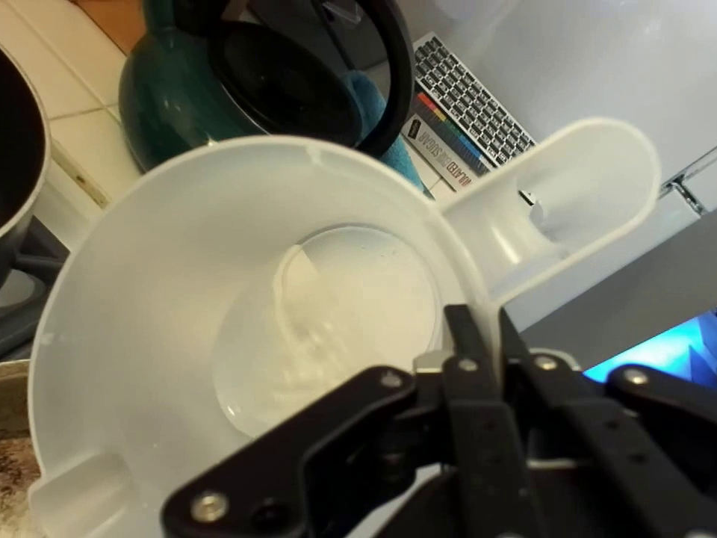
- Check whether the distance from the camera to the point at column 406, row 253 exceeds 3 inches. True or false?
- true
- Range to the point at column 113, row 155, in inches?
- Maybe 16.9 inches.
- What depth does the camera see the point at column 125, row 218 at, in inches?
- Maybe 7.0 inches.
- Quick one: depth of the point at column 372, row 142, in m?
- I'd estimate 0.451 metres.
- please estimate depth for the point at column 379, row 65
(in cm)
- Close to 83.5 centimetres.
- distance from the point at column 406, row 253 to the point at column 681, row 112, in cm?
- Close to 91.8 centimetres.
